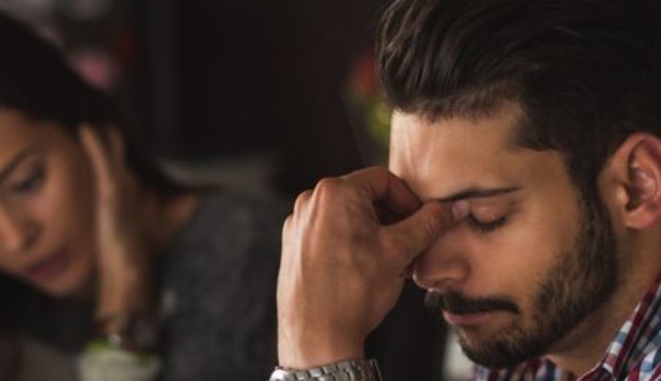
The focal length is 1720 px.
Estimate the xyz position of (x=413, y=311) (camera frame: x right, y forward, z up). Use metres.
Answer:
(0.08, 1.66, -0.12)

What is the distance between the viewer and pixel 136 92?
3.51 meters

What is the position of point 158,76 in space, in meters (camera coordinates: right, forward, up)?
(-0.37, 3.70, 0.25)

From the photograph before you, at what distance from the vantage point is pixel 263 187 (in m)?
3.37

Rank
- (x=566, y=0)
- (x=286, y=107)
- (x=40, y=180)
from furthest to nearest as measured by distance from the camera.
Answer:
(x=286, y=107) → (x=40, y=180) → (x=566, y=0)

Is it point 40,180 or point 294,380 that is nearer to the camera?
point 294,380

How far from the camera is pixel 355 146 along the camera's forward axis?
3.38 metres

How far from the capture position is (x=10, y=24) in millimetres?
1881

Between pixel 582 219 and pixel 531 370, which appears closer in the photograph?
pixel 582 219

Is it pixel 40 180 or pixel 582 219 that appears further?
pixel 40 180

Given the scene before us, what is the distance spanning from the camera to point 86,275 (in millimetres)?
1857

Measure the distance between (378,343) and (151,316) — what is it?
0.85ft

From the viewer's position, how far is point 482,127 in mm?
1164

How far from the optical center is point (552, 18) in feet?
3.79

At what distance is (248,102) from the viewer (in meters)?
3.60

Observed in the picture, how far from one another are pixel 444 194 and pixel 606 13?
0.16 meters

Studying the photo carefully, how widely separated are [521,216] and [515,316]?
0.24ft

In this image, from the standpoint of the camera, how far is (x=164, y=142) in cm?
357

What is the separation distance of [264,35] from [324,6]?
0.18 metres

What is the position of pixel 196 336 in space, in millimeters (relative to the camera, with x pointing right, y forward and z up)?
(-135, 1728, -148)

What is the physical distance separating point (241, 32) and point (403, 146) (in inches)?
94.6

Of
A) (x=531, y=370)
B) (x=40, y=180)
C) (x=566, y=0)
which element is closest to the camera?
(x=566, y=0)

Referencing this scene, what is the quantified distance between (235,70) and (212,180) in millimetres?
457
